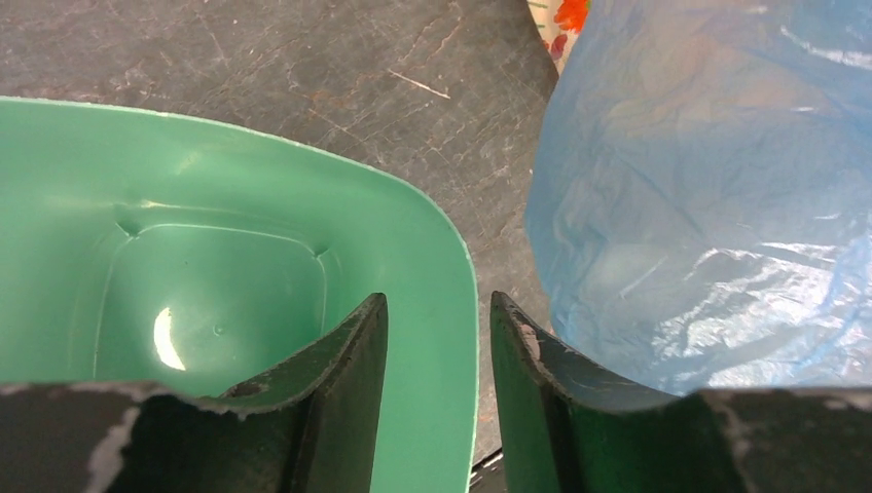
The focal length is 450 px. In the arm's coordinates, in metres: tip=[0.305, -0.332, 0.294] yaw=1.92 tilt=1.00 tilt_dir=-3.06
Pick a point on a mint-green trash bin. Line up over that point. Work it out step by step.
Mint-green trash bin: at (201, 236)
Where the gripper would land: (319, 287)
Gap right in the image ≈ -0.098 m
Gap up in the image ≈ 0.043 m
Image right, in the arm's axes = (cos(yaw), sin(yaw)) = (cos(1.92), sin(1.92)) = (-0.342, 0.940)
Image up, in the arm's axes = (-sin(yaw), cos(yaw)) = (-0.940, -0.342)
Move = gap right · image right + gap up · image up = -0.098 · (-0.342, 0.940) + 0.043 · (-0.940, -0.342) = (-0.007, -0.107) m
New position = tip + move = (0.305, -0.332) + (-0.007, -0.107) = (0.298, -0.439) m
Length of the move = √((-0.007)² + (-0.107)²) = 0.107 m
Lined up already (within 0.02 m)? 0.107 ≥ 0.02, so no
